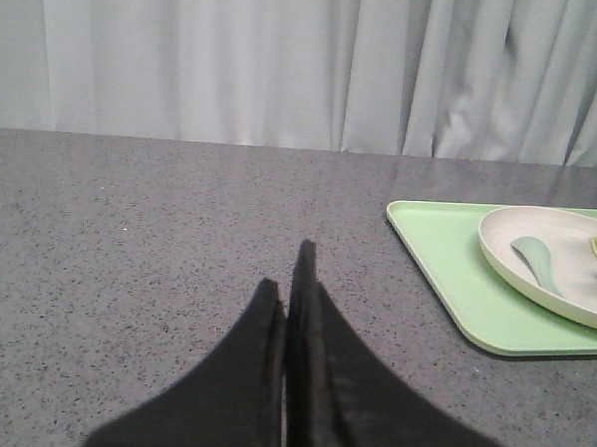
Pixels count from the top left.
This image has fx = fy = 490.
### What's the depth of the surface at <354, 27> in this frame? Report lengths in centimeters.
The camera is 71.5 centimeters from the surface at <354, 27>.

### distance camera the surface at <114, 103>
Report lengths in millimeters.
The camera is 719 millimeters from the surface at <114, 103>.

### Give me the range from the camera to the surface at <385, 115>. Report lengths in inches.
Roughly 31.0 inches from the viewpoint.

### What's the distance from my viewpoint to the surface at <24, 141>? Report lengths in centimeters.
Maybe 68.0 centimeters.

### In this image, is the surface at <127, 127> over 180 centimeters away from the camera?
no

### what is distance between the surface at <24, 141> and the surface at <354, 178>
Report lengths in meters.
That's roughly 0.467 meters.

